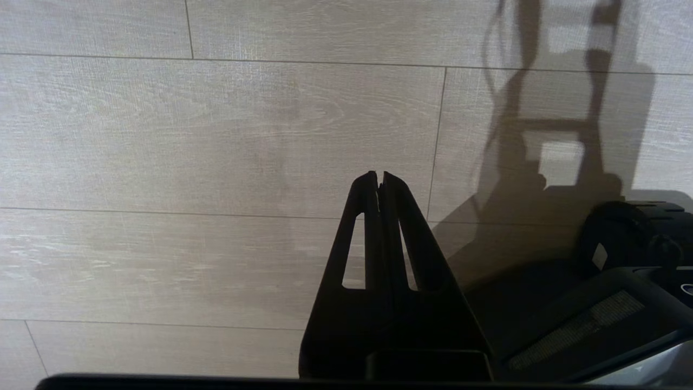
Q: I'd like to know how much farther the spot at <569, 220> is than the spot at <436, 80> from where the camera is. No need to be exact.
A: 7cm
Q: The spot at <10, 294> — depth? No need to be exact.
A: 54cm
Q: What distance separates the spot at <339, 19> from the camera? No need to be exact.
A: 38cm
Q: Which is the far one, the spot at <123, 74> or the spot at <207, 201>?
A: the spot at <207, 201>
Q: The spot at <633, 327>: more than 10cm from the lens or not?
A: yes
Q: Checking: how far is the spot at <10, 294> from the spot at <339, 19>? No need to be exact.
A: 64cm
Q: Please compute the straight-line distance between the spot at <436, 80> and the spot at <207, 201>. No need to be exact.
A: 33cm
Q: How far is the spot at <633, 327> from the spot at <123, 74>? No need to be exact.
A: 55cm
